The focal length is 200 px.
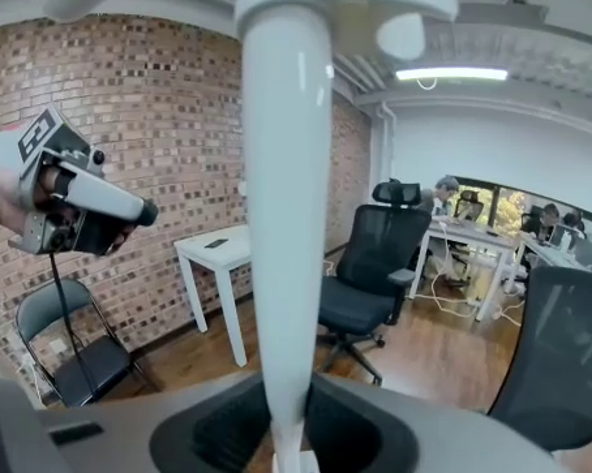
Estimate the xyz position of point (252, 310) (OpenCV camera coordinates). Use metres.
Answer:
(-0.406, 0.682, 1.690)

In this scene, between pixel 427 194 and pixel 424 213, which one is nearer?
pixel 424 213

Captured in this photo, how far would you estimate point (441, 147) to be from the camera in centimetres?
280.7

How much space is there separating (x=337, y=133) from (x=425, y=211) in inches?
79.92

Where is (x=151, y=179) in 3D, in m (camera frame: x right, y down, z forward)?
(-0.905, -0.397, 1.078)

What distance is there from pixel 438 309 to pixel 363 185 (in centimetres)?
258.4

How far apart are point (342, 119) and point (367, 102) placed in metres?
0.580

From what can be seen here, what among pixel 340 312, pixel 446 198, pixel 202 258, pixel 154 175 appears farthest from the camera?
pixel 446 198

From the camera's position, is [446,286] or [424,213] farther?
[446,286]

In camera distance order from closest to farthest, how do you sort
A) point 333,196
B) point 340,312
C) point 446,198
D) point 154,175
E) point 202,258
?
point 340,312, point 202,258, point 154,175, point 446,198, point 333,196

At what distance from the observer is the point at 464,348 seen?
1.076 meters

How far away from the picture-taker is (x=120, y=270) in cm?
96.3

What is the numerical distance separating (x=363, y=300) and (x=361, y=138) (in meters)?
3.182

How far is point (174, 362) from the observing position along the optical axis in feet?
3.416

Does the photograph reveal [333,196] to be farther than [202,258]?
Yes

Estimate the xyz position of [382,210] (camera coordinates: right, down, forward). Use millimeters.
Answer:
(589, -189, 1296)

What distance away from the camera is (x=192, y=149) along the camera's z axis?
4.119ft

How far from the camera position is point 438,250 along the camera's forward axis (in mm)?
1920

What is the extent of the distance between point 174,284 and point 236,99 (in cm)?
153.3

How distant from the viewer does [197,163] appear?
1.303 m

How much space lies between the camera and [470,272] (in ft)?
7.445

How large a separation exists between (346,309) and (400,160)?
3.365 m

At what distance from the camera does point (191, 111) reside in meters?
1.190
